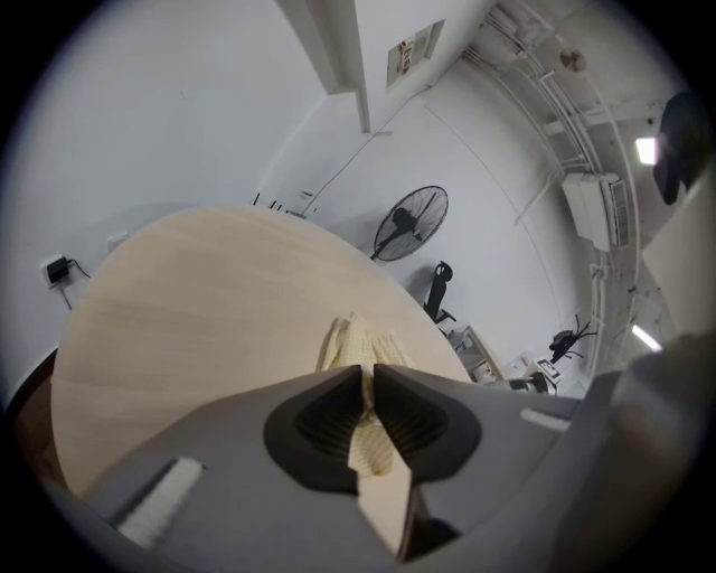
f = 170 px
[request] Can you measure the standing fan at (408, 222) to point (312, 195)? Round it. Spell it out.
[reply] Eighty-nine centimetres
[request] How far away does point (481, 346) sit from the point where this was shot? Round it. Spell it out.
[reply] One hundred seventy-six centimetres
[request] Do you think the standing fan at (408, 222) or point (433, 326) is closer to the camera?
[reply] Point (433, 326)
